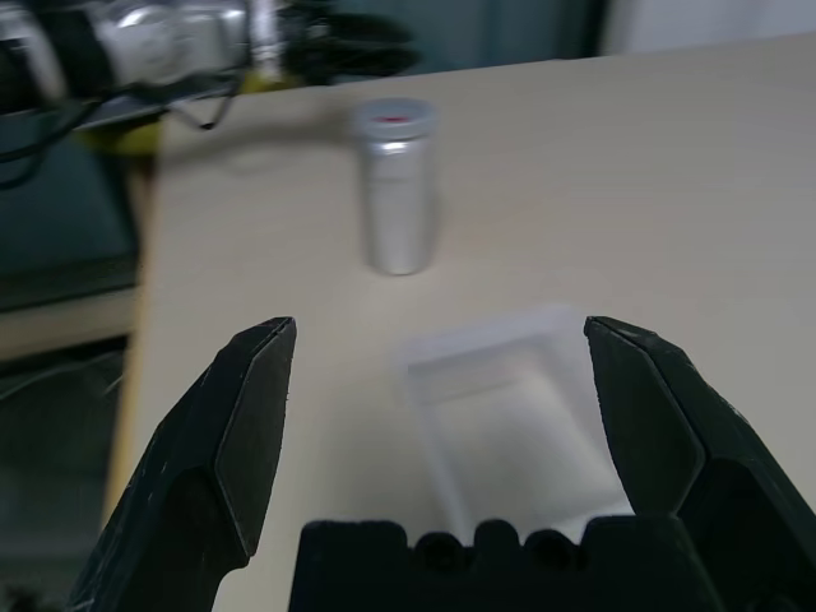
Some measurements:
The true length of the bottle, not its pixel size, is 12 centimeters.
The real-world width of the bottle is close to 5 centimeters.
The straight-line distance between the box and the bottle is 16 centimeters.
